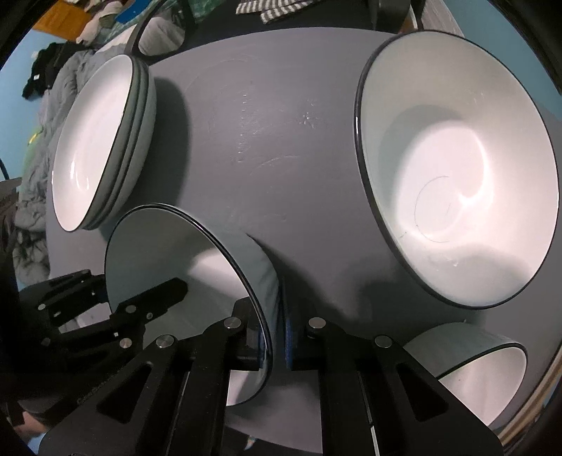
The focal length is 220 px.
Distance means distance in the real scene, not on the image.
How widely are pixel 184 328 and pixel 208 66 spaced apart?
0.225 metres

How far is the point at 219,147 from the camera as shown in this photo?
0.155 metres

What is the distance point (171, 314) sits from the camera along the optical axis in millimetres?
139

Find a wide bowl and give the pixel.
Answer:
[457,168]

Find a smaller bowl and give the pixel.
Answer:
(474, 368)

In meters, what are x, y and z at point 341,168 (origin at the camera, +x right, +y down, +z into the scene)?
(0.044, -0.037, 0.130)

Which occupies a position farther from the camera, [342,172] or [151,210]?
[342,172]

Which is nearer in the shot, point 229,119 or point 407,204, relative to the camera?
point 407,204

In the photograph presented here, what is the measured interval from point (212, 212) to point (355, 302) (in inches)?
4.77

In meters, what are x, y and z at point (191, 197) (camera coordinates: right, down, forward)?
(-0.064, -0.023, 0.165)

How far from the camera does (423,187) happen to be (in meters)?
0.107

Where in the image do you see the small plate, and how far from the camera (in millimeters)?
(158, 246), 126 millimeters

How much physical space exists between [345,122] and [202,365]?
0.493 feet

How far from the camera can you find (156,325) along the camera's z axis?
4.94 inches

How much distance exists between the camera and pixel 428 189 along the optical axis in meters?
0.106

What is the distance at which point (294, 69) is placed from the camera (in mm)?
133

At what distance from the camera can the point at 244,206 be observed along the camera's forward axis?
0.151 m

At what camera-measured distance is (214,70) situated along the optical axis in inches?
6.01

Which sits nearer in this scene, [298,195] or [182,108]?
[298,195]

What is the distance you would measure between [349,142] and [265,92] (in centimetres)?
7.4
